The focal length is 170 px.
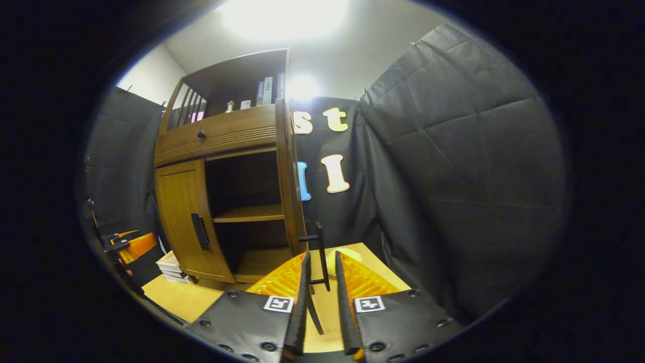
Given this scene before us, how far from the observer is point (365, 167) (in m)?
1.29

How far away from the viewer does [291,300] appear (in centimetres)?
6.7

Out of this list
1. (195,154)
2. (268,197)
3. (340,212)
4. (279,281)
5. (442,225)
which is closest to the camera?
(279,281)

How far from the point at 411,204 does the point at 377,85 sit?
1.00 m

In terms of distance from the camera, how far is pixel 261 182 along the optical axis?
79.3 centimetres

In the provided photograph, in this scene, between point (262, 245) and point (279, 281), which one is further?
point (262, 245)

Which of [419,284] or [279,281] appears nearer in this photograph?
[279,281]

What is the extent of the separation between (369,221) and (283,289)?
117.9 centimetres

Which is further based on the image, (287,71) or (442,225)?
(442,225)

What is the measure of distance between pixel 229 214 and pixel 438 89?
3.345 feet

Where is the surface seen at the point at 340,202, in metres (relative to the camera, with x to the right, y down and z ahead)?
(0.130, 0.152, 1.260)

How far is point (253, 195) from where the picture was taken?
0.79m

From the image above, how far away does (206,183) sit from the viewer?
42.8cm

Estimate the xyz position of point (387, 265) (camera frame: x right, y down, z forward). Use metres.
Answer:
(0.428, 0.617, 0.913)

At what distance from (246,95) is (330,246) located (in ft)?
4.49

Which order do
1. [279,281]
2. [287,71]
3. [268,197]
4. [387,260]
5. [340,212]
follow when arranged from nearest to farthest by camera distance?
[279,281], [287,71], [268,197], [387,260], [340,212]

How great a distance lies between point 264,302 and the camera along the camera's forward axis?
0.197 ft

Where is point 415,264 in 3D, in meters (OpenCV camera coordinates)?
(0.527, 0.516, 0.723)

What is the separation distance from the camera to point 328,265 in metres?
0.61

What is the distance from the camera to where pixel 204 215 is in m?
0.42

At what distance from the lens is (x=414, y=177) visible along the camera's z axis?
2.441ft

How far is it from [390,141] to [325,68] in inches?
56.36

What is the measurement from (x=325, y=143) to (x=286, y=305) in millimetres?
1340
